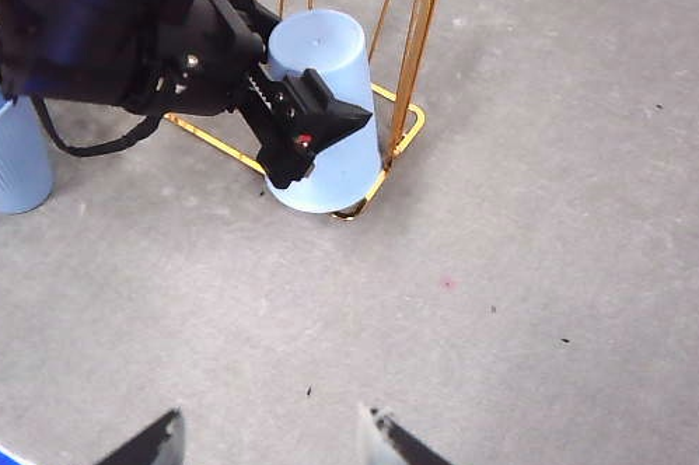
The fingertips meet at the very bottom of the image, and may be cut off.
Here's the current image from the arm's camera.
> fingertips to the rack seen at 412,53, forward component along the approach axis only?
33.0 cm
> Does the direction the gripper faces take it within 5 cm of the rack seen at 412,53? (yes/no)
no
